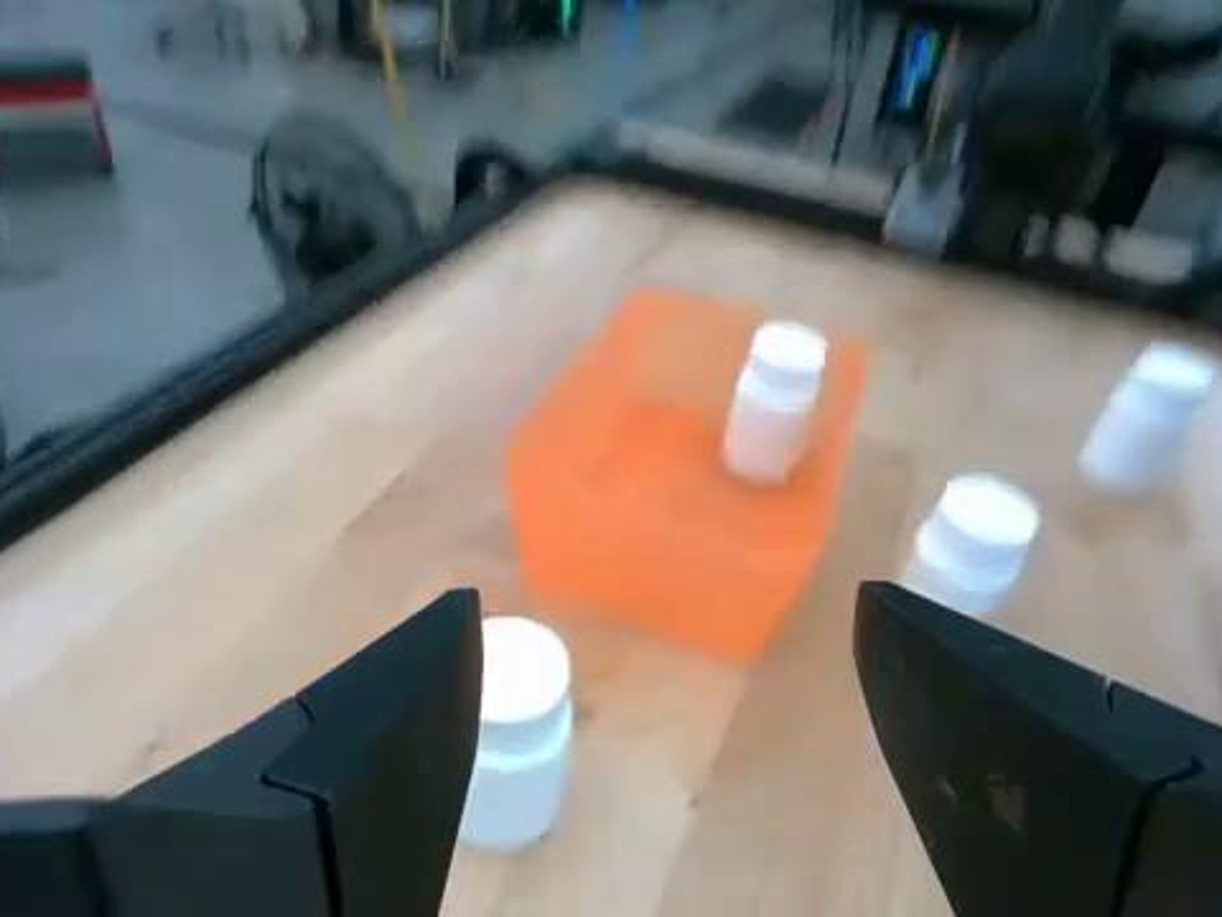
Let's figure out how wide the bottle at <775, 393> is.
Around 3.5 cm
I need the length of the bottle at <775, 393>.
Around 8.1 cm
Can you tell me which is farther away, the bottle at <775, 393> or the orange basket?
The bottle
